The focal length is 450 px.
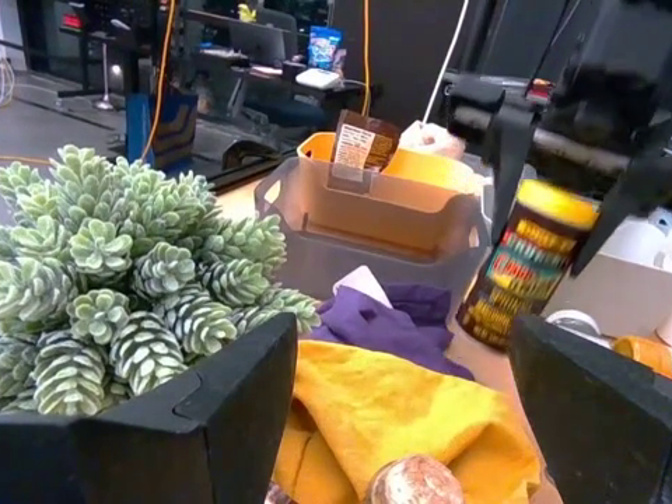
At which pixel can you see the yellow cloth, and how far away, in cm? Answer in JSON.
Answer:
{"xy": [387, 406], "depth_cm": 24.4}

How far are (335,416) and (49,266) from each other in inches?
5.42

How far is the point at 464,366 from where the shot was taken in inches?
13.78

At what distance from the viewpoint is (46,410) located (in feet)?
0.468

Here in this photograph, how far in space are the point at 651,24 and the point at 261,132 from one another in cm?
322.2

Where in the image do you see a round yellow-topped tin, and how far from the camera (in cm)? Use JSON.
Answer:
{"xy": [522, 263], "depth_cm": 27.5}

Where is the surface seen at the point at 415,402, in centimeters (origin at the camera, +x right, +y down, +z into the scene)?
(4.5, 8.5, 25.3)

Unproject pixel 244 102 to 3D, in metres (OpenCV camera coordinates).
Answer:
(-0.663, -1.082, 3.318)

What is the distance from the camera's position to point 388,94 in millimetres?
2587

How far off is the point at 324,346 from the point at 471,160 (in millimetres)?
532

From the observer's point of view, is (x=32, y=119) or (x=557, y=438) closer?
(x=557, y=438)

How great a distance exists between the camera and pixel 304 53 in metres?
2.462

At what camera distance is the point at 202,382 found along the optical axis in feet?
0.231

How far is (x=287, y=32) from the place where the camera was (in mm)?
2308

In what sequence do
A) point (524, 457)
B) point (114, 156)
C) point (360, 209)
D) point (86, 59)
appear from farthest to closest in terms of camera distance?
1. point (86, 59)
2. point (114, 156)
3. point (360, 209)
4. point (524, 457)

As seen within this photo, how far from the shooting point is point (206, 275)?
186mm

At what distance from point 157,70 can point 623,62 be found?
2.721m

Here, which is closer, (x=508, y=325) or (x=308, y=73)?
(x=508, y=325)

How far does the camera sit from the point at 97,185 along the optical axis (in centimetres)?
17.4
